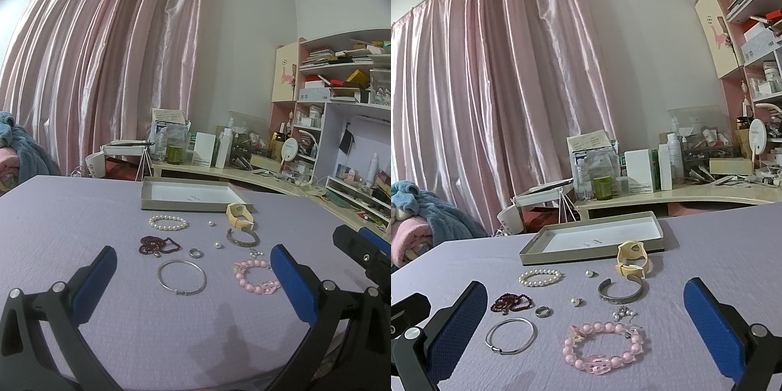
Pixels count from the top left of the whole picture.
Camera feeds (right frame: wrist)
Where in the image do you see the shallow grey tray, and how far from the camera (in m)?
(533, 258), 0.466 m

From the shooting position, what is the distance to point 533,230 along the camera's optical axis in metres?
0.991

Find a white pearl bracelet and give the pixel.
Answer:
(541,276)

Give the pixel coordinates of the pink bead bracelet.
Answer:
(606, 346)

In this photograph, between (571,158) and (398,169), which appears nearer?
(571,158)

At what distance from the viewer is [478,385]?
17.4 centimetres

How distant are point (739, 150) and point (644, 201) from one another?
2.313 feet

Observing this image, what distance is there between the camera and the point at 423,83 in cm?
128.3

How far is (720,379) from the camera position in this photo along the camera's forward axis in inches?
5.50

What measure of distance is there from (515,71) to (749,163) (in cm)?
132.8

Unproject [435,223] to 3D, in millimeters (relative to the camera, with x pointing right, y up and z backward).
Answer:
(-779, -128, -1042)

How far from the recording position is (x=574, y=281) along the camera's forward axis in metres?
0.378

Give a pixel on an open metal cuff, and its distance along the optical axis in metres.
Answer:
(620, 291), 0.330 metres

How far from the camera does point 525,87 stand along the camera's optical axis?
1.198m

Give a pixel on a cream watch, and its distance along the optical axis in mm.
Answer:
(631, 258), 417 mm

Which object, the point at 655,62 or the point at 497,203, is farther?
the point at 497,203

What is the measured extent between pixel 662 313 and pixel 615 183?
0.785 metres

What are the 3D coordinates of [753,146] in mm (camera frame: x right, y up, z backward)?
(788, 246, -904)

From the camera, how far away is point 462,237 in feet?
3.937

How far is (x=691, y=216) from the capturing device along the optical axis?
1.913ft

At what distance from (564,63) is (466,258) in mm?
1148

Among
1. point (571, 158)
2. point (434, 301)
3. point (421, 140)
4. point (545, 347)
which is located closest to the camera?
point (545, 347)
